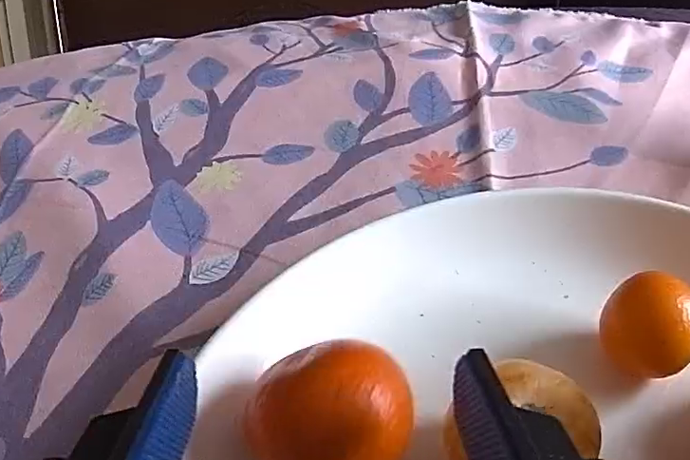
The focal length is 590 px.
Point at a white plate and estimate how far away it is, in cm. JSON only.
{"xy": [497, 281], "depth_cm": 20.4}
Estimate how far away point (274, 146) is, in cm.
30.8
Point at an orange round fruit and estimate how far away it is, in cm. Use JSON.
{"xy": [328, 418], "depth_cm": 13.5}
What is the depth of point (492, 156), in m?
0.28
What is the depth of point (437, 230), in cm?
20.8
